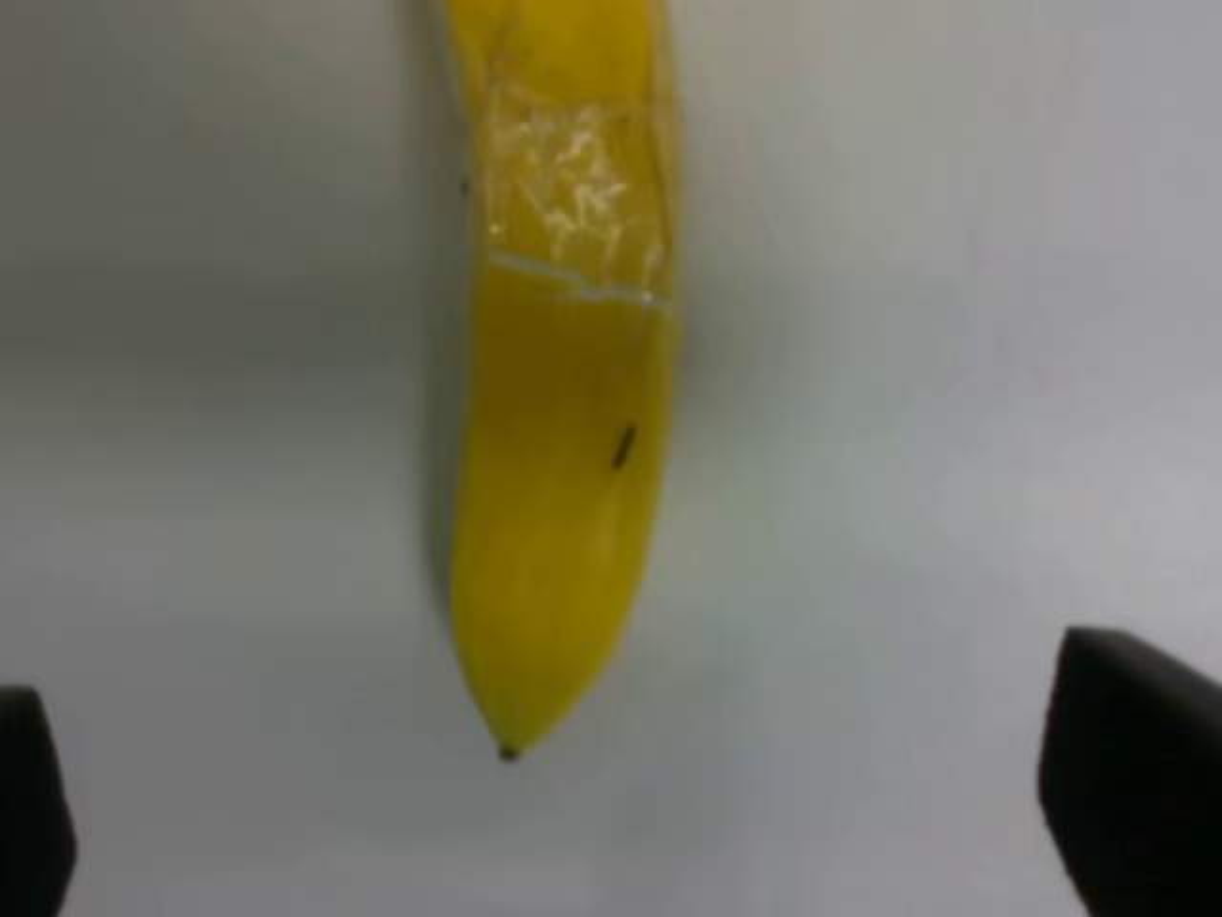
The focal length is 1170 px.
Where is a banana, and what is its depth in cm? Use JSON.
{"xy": [566, 81], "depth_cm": 17.1}
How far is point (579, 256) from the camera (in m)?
0.173
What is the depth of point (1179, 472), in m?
0.203
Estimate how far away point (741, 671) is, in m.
0.213
